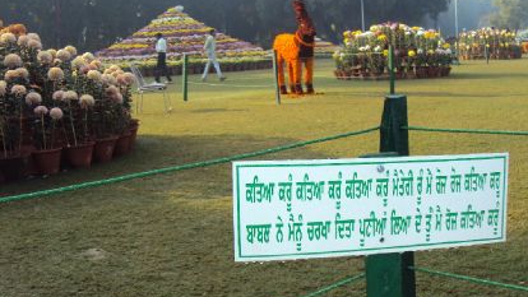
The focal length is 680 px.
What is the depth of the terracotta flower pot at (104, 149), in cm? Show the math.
Edge pixels: (104, 138), (104, 162)
Actual size ≈ 28.3 cm
Apparent size = 162 - 138 = 24 px
Distance = focal length · actual size / apparent size = 680 · 28.3 / 24 = 801.8 cm
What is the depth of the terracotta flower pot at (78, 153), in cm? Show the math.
Edge pixels: (63, 155), (92, 155)
Actual size ≈ 32.8 cm
Apparent size = 92 - 63 = 29 px
Distance = focal length · actual size / apparent size = 680 · 32.8 / 29 = 769.1 cm
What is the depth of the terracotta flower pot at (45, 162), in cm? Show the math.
Edge pixels: (32, 161), (61, 161)
Actual size ≈ 30.4 cm
Apparent size = 61 - 32 = 29 px
Distance = focal length · actual size / apparent size = 680 · 30.4 / 29 = 712.8 cm
